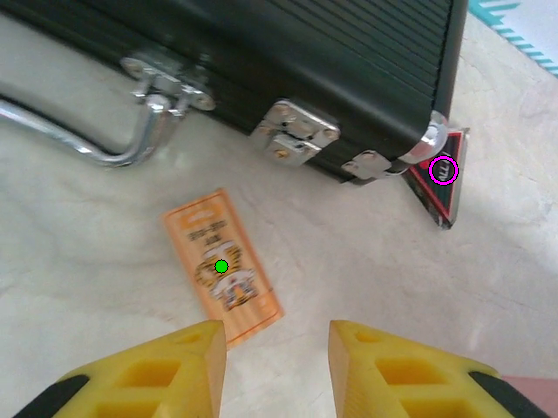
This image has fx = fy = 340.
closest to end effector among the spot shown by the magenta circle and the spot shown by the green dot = spot shown by the green dot
